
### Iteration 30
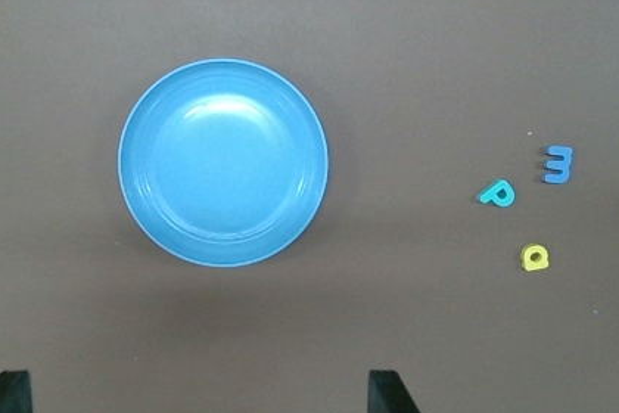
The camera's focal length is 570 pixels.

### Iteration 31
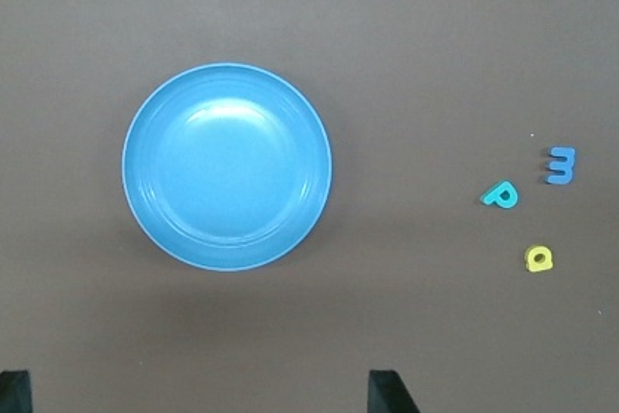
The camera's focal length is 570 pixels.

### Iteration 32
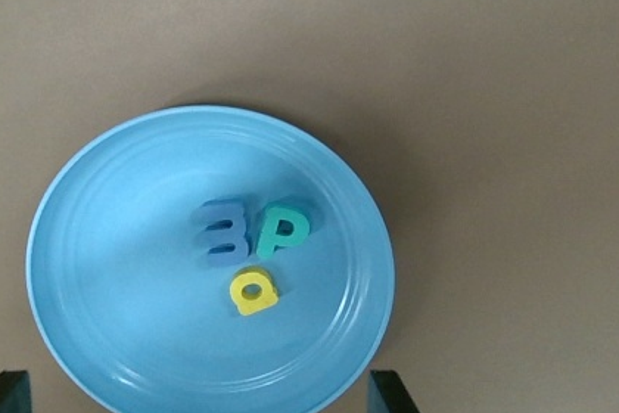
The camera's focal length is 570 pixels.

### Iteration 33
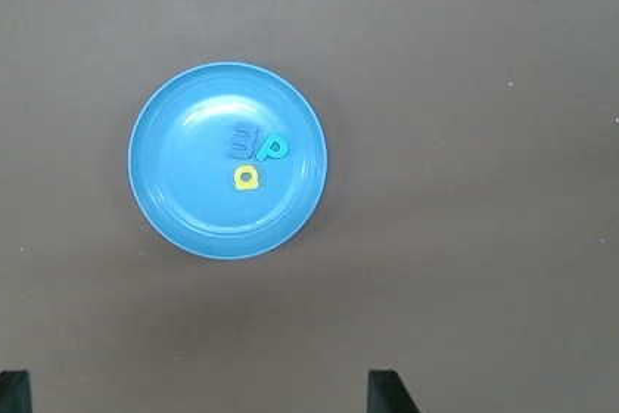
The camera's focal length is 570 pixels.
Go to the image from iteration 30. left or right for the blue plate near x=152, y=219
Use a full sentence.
To grasp the blue plate near x=152, y=219, the jaws have to slide left.
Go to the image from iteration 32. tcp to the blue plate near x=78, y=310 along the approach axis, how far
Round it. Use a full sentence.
For the fingertips to be even with the blue plate near x=78, y=310, the arm must advance 16 centimeters.
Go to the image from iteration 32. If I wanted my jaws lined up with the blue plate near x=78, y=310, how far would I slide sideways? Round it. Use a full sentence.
The horizontal offset in the image from the tool tip to the blue plate near x=78, y=310 is 8 centimeters left.
